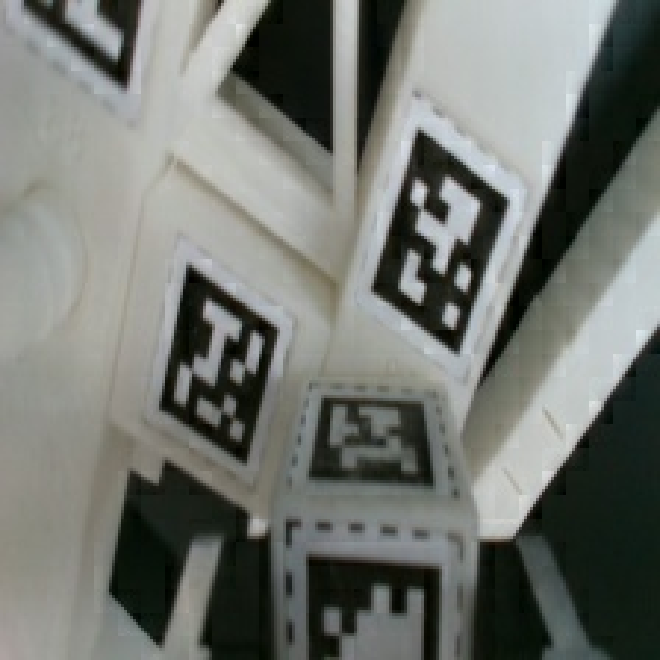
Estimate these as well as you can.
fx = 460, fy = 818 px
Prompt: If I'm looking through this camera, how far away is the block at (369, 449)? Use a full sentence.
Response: As far as I can tell, the block at (369, 449) is 2.9 inches from the camera.

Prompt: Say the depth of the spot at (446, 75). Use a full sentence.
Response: In this image, the depth of the spot at (446, 75) is roughly 3.3 inches.

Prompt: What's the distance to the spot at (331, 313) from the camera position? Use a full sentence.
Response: The estimated depth of the spot at (331, 313) from the camera is 3.9 inches.

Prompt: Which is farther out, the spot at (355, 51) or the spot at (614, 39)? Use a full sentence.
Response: Looking at the spot at (355, 51) and the spot at (614, 39), the one further back is the spot at (614, 39).

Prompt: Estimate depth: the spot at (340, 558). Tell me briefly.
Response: The spot at (340, 558) sits 2.6 inches from the camera.

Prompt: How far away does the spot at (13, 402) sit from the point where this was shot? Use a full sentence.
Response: Along the camera's viewing axis, the spot at (13, 402) is 3.9 inches out.

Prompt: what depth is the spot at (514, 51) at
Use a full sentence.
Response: The spot at (514, 51) has a depth from the camera of 3.3 inches.

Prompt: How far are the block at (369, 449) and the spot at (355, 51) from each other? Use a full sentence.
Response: The spot at (355, 51) lies at a distance from the block at (369, 449) of about 1.8 inches.

